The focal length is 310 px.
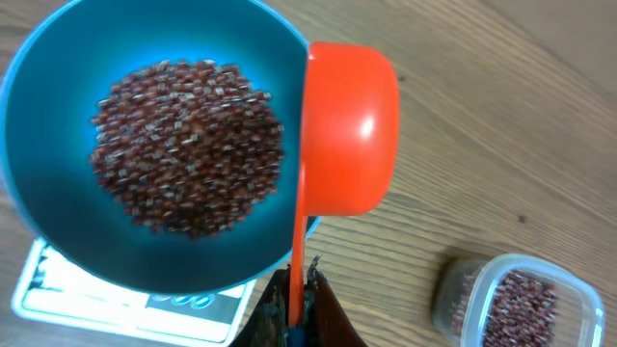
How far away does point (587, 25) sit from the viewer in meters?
0.427

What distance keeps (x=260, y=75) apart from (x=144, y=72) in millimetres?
77

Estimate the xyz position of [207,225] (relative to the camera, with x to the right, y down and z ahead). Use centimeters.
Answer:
(-6.7, 3.6, 21.5)

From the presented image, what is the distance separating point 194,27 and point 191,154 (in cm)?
8.0

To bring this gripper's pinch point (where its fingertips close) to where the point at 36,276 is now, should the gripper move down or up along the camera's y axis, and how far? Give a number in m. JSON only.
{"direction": "down", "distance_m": 0.035}

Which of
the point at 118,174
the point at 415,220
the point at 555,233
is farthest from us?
the point at 555,233

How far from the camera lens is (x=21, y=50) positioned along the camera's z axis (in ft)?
0.457

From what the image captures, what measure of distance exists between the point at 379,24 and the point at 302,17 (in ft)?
0.276

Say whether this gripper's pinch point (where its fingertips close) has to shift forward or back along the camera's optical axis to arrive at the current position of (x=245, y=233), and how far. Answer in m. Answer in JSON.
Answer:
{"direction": "forward", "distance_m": 0.121}

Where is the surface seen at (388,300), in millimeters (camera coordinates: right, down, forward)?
(83, 130, 315)

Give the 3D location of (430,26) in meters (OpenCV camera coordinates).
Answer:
(0.137, -0.160, 0.342)

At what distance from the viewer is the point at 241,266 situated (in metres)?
0.182

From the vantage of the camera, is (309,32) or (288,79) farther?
(309,32)

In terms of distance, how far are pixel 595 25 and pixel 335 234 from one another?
47.6 cm

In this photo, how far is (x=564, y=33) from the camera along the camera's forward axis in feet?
1.346

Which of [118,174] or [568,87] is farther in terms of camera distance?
[568,87]

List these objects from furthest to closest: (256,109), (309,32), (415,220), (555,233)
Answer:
(555,233) → (415,220) → (309,32) → (256,109)

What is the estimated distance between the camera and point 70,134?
0.182 m

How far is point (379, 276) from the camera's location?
0.313 meters

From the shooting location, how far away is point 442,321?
0.311m

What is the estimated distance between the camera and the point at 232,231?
21.9 centimetres

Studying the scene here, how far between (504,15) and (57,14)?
44.1 cm

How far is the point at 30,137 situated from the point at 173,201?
0.264 ft

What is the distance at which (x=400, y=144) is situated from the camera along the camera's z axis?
1.065 ft

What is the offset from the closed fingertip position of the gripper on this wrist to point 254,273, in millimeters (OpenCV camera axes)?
(-28, 21, 77)

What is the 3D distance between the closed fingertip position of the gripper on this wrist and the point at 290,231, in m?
0.099

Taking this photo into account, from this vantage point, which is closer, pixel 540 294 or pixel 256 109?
pixel 256 109
